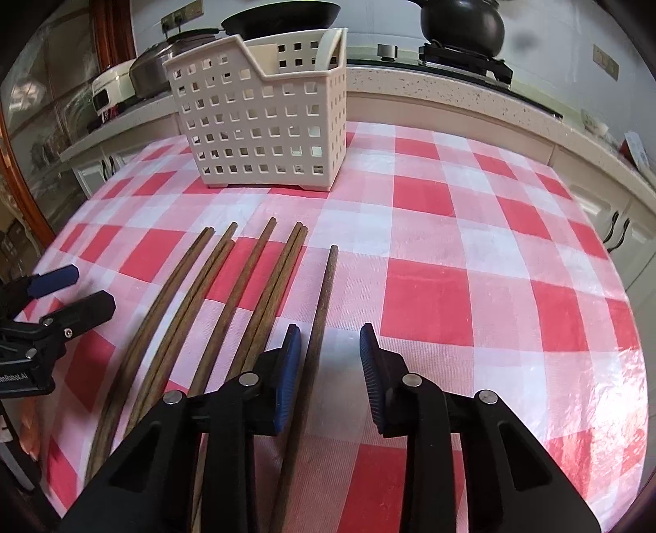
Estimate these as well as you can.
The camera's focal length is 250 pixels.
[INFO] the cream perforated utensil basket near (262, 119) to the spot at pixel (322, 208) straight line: 90 mm.
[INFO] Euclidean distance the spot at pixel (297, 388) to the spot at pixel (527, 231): 234 mm.
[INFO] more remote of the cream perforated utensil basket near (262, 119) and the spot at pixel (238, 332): The cream perforated utensil basket near (262, 119).
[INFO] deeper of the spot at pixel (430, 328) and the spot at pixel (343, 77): The spot at pixel (343, 77).
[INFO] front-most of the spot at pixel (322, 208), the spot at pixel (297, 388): The spot at pixel (297, 388).
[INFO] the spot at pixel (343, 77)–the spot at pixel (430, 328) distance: 214 mm.
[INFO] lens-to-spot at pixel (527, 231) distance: 182 mm.
